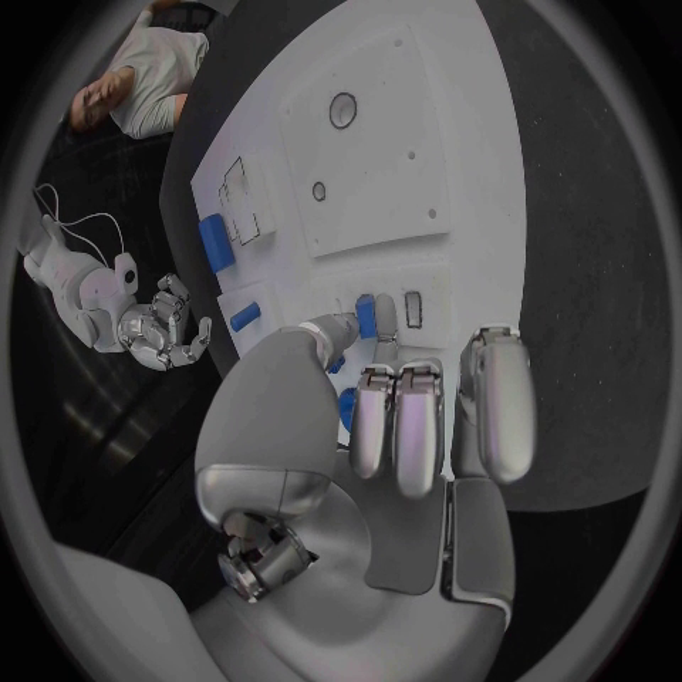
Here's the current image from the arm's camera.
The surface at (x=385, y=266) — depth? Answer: About 13.1 cm
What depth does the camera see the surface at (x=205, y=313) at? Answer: About 37.7 cm
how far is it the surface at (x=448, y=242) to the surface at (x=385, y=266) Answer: About 4.5 cm
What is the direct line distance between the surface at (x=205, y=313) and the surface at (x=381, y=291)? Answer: About 42.2 cm
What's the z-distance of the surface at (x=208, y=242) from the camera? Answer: About 19.3 cm
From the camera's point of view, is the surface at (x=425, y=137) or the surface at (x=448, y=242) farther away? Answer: The surface at (x=448, y=242)
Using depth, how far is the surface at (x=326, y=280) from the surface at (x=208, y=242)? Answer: About 16.7 cm
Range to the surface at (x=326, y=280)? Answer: About 16.0 cm
